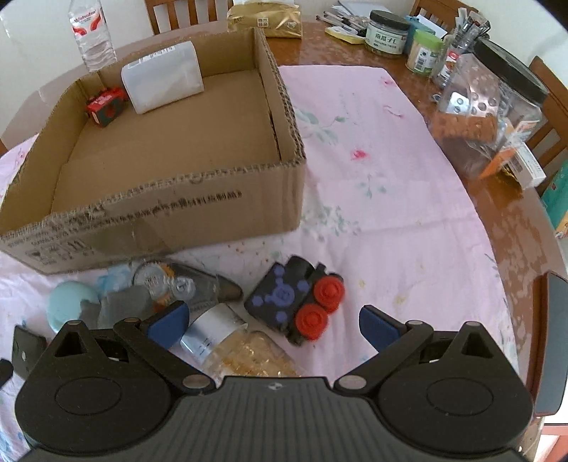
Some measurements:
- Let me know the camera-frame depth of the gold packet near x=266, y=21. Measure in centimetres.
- approximately 33.0 centimetres
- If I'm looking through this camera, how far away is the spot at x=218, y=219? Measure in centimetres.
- approximately 15.9 centimetres
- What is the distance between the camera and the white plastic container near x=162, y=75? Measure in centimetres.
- approximately 21.9 centimetres
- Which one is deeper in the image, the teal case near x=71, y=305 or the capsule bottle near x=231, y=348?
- the teal case
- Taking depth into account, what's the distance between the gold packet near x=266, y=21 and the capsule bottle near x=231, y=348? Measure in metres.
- approximately 0.477 metres
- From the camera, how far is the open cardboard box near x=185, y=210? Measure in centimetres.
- approximately 14.3 centimetres
